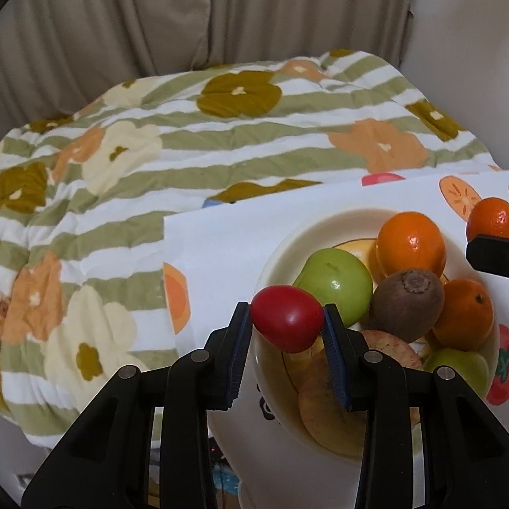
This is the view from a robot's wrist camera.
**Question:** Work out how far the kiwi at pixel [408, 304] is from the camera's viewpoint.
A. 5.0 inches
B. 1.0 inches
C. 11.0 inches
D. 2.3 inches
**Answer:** A

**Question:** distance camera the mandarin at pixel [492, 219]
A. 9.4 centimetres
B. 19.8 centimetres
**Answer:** A

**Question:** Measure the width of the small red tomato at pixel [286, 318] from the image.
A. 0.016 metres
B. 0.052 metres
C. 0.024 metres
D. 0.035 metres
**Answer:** D

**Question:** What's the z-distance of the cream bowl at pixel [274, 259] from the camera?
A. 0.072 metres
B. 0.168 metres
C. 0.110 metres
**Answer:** B

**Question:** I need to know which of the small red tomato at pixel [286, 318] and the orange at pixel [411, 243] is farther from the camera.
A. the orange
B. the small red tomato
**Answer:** A

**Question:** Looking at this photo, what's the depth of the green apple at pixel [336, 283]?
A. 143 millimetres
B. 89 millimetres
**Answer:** A

